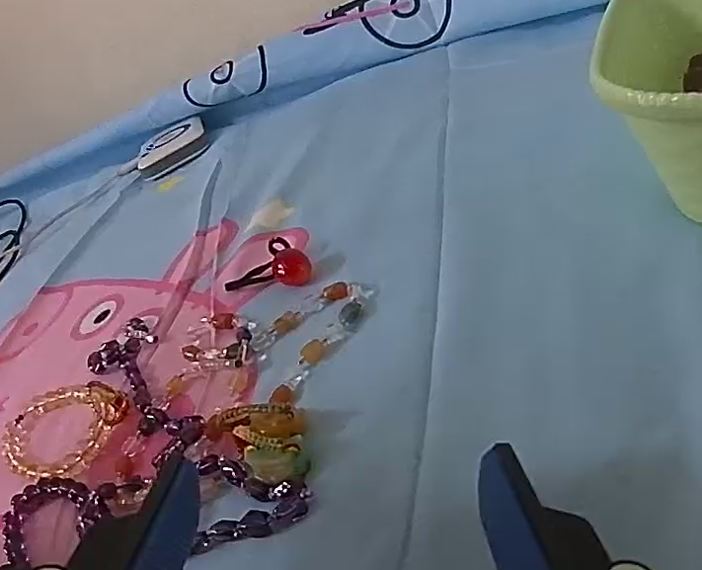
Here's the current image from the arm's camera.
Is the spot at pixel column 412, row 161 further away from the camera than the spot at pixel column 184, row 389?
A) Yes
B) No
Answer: A) Yes
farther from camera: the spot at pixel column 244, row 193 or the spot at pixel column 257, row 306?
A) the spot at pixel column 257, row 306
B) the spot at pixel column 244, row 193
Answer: B) the spot at pixel column 244, row 193
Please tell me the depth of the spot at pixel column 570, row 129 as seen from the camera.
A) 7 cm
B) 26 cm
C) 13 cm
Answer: B) 26 cm
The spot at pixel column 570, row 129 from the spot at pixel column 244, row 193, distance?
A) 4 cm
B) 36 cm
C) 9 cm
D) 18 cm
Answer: D) 18 cm
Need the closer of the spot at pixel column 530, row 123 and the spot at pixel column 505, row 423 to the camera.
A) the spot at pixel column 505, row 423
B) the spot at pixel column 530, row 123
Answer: A) the spot at pixel column 505, row 423
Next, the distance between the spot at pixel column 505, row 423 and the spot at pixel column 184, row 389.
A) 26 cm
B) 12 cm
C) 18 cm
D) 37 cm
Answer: B) 12 cm
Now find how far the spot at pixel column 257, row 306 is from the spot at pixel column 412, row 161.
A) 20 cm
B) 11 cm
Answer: B) 11 cm
